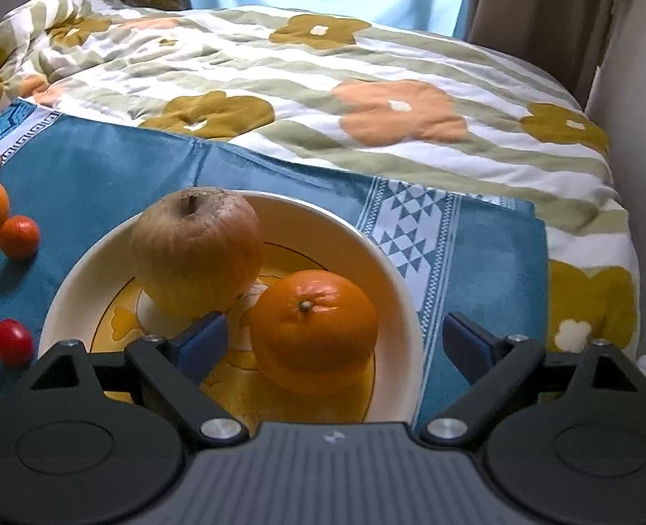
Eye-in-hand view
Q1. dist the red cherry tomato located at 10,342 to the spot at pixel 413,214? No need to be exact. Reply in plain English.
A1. It comes to 29 cm.

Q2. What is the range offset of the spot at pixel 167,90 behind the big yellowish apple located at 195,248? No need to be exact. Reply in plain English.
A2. Around 62 cm, I think.

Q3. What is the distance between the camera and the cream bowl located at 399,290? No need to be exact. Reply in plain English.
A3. Roughly 20 cm from the viewpoint.

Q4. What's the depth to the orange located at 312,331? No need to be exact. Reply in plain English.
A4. About 16 cm from the camera.

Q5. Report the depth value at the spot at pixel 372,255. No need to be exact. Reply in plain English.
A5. Estimated at 21 cm.

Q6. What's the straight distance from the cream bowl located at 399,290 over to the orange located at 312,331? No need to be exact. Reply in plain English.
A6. About 6 cm apart.

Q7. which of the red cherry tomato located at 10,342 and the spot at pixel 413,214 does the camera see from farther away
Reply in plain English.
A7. The spot at pixel 413,214 is further away.

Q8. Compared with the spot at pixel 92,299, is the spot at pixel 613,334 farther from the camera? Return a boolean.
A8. true

